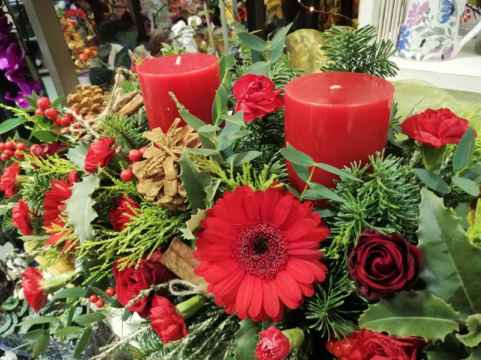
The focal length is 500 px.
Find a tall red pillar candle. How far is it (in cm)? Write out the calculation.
Position in the image: (337, 120)
Endpoints: (287, 162), (386, 80)
Size in the image = √((386 − 287)² + (162 − 80)²) = 129 px
Real size ≈ 9.9 cm
Distance from the camera = focal length × real size / size in the image = 500 × 9.9 / 129 = 38.4 cm
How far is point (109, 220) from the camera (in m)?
0.486
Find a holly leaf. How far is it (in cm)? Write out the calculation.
Position in the image: (412, 316)
Endpoints: (361, 315), (457, 317)
Size in the image = √((457 − 361)² + (317 − 315)²) = 96 px
Real size ≈ 6.5 cm
Distance from the camera = focal length × real size / size in the image = 500 × 6.5 / 96 = 33.9 cm
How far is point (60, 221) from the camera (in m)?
0.482
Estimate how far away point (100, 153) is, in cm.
46.5
